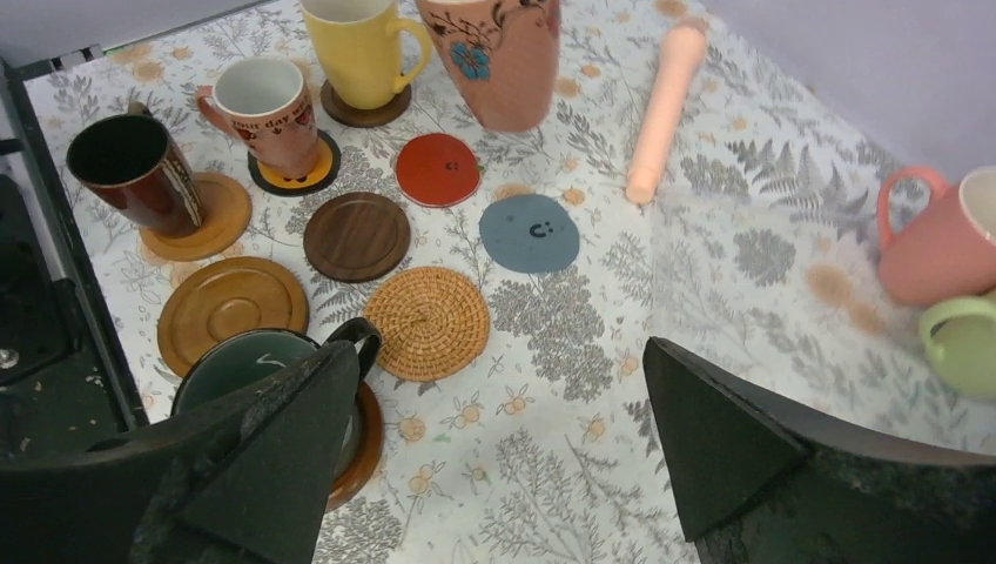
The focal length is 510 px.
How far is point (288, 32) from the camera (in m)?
0.556
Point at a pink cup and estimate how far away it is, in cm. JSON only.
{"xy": [939, 255], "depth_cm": 38.6}
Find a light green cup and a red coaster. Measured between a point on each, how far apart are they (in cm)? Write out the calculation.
Light green cup: at (960, 320), depth ≈ 37.4 cm
Red coaster: at (437, 170), depth ≈ 47.5 cm
Offset in the image plane ≈ 42.3 cm
Depth offset = 47.5 - 37.4 = 10.1 cm
Distance = √(offset in the image plane² + depth offset²) = √(42.3² + 10.1²) = 43.5 cm
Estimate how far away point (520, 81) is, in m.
0.302
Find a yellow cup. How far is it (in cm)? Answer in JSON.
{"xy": [354, 26], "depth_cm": 40.7}
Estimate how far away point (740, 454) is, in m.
0.090
